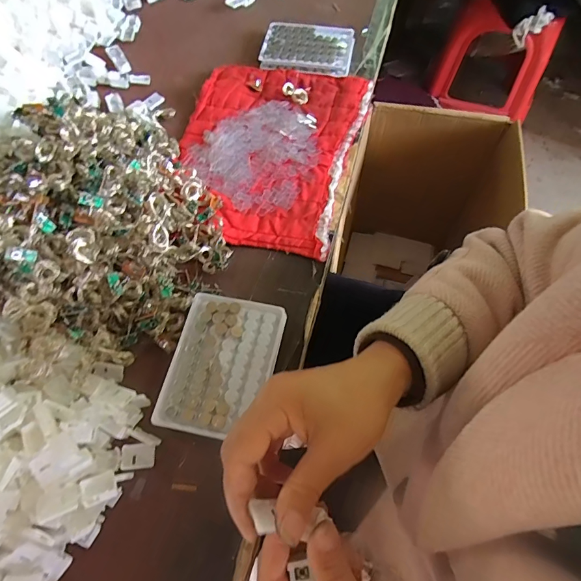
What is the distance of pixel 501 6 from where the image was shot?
106.8cm

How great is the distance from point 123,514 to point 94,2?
727mm

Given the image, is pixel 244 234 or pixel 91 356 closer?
pixel 91 356

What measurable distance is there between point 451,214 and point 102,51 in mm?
847

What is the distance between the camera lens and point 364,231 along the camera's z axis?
1.252 meters

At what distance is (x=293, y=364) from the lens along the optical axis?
1.244ft

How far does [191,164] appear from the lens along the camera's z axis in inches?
19.45

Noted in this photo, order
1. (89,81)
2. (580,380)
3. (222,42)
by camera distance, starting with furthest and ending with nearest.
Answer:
1. (222,42)
2. (89,81)
3. (580,380)

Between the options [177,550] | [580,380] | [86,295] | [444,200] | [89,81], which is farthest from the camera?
[444,200]

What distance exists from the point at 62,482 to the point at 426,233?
1059mm

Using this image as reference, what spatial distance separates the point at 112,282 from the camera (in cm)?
35.7

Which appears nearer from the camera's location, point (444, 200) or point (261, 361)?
point (261, 361)

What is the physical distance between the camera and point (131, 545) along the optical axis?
320 mm

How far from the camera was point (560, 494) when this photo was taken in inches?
6.93

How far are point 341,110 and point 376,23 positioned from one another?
0.227 metres

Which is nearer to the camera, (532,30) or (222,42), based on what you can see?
(222,42)

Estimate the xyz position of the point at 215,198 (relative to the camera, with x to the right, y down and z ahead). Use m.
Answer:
(-0.089, -0.109, 0.458)

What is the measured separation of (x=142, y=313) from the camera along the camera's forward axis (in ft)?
1.199

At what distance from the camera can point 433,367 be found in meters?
0.265

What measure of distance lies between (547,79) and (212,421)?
1.930 meters

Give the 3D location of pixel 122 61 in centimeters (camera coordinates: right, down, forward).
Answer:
(-25.0, -34.2, 58.1)

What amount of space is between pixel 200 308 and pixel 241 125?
273mm

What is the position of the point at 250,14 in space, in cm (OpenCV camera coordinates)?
(-6.8, -46.2, 65.3)
